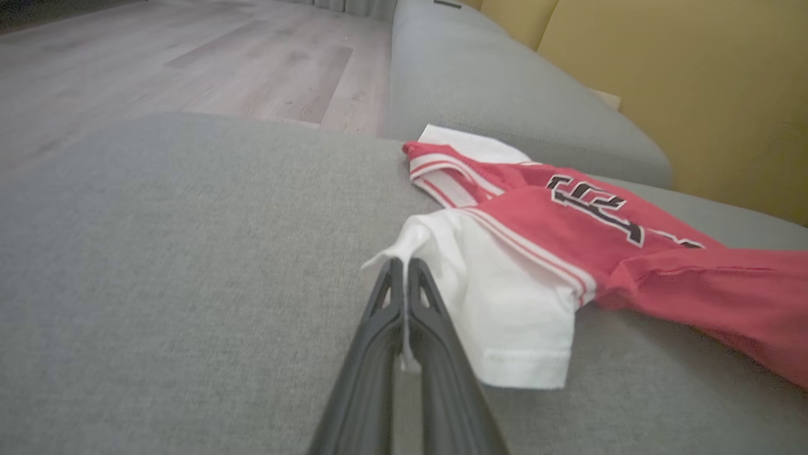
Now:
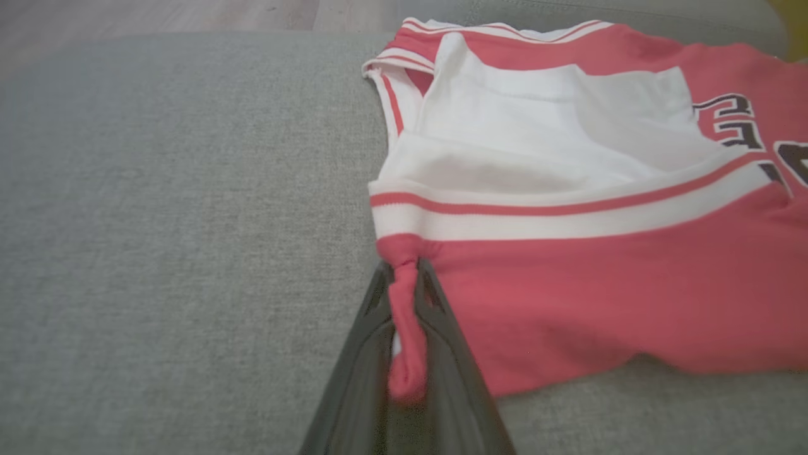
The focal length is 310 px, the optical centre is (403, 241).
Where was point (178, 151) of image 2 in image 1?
[246, 183]
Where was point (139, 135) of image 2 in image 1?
[222, 172]
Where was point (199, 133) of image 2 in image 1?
[259, 176]
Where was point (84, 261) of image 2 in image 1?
[193, 226]
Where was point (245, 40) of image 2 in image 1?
[286, 130]
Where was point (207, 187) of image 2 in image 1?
[263, 202]
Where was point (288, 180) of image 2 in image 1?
[308, 205]
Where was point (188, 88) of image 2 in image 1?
[251, 152]
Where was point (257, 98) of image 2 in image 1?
[293, 163]
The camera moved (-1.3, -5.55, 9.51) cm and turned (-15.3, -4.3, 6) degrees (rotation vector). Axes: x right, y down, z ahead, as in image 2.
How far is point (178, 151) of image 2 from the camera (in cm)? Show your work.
In image 1: (246, 183)
Lens distortion: small
Without the rotation = (246, 183) rotated by (15.3, 4.3, -6) degrees = (253, 112)
Parallax in x = 253 - 178 = 75 px
Pixels from centre = 253 - 403 = -150 px
Depth = (focal length * move right - pixels from centre * move ahead) / parallax = (310 * (-1.3) - (-150) * 9.51) / 75 = (-403 - (-1426.5)) / 75 = 1023.5 / 75 = 13.6 cm
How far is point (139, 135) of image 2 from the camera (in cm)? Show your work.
In image 1: (222, 172)
Lens distortion: too large to triangulate
Estimated depth: about 13.8 cm
